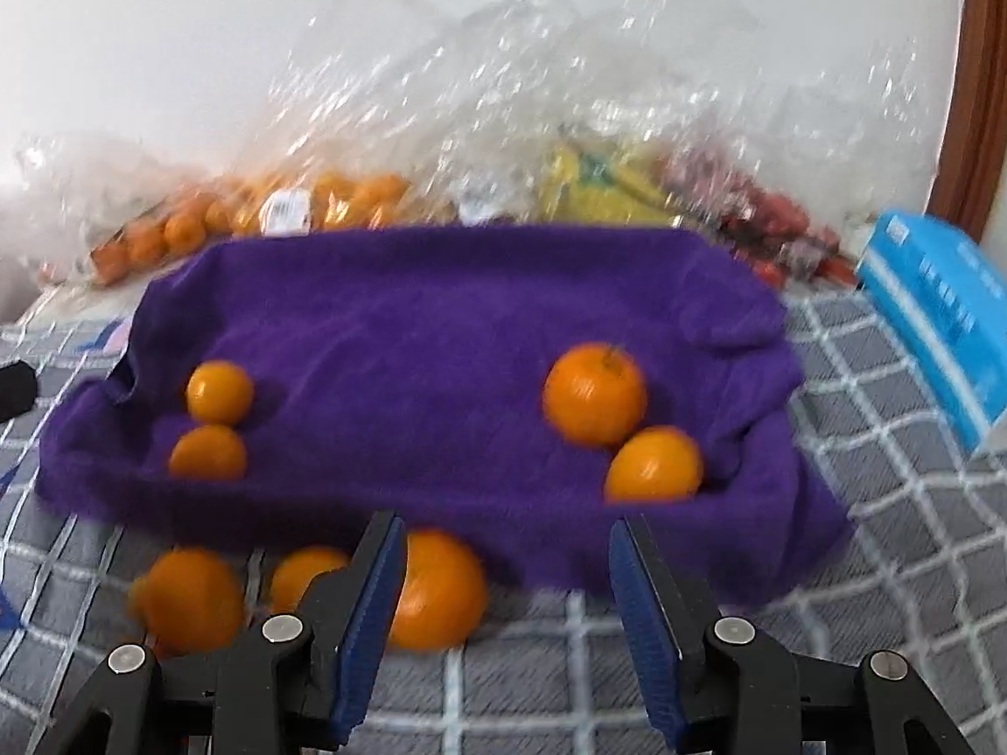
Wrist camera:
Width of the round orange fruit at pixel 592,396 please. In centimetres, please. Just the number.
4

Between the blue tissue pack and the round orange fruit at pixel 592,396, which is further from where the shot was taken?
blue tissue pack

